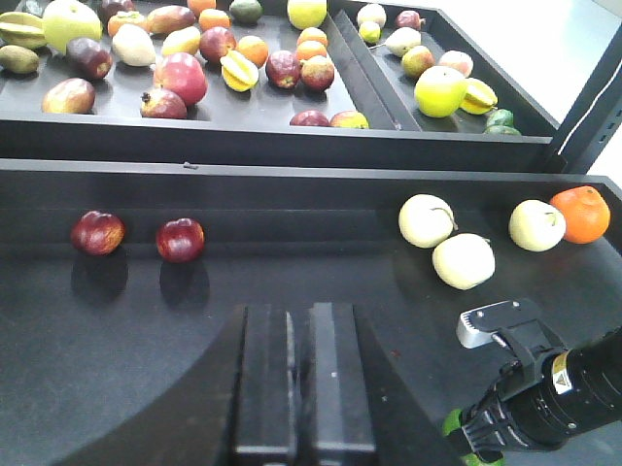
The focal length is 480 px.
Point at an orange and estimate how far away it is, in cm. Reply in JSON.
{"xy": [581, 204], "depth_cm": 77.0}
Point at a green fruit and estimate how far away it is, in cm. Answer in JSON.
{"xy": [498, 128], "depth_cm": 97.5}
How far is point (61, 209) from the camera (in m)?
0.680
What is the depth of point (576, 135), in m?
0.835
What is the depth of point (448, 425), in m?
0.502
